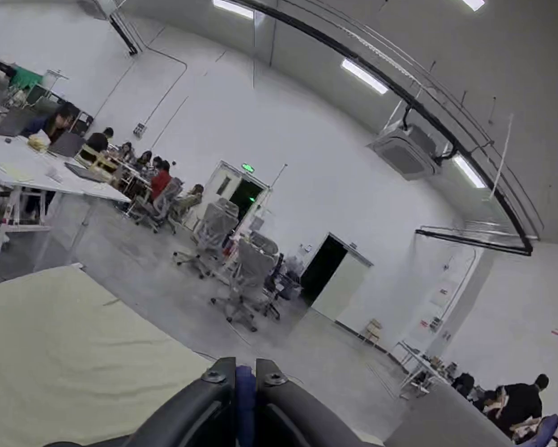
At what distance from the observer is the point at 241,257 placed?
9.300 ft

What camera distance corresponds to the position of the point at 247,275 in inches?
110.17

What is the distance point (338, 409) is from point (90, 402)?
2623mm

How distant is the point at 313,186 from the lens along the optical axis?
275.68 inches

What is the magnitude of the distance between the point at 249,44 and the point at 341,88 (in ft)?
9.353

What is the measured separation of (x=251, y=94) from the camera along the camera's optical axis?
266.20 inches

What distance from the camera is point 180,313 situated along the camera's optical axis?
225.6 centimetres

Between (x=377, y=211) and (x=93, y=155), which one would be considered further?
(x=377, y=211)

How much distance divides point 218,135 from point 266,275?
5.157 meters

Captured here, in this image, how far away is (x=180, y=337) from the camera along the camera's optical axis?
1858 millimetres

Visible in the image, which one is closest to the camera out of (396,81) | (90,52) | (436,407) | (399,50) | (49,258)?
(436,407)

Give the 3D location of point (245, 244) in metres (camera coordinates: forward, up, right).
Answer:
(2.765, -0.231, -0.366)

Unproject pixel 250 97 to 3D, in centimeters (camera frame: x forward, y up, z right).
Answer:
(676.2, 361.5, -72.5)

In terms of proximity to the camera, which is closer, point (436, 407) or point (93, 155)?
point (436, 407)

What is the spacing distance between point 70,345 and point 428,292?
9.217 meters

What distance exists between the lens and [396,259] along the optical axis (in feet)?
24.016

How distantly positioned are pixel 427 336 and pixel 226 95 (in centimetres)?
915.0

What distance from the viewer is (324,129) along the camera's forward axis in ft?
23.014

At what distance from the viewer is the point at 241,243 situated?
110.84 inches

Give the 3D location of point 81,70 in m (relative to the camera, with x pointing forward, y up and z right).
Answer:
(5.961, 5.522, -6.466)

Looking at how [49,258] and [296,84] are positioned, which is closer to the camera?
[49,258]

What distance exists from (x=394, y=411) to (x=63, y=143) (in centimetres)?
518.4

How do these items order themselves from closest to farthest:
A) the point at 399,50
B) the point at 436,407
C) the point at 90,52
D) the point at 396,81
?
the point at 436,407
the point at 399,50
the point at 396,81
the point at 90,52
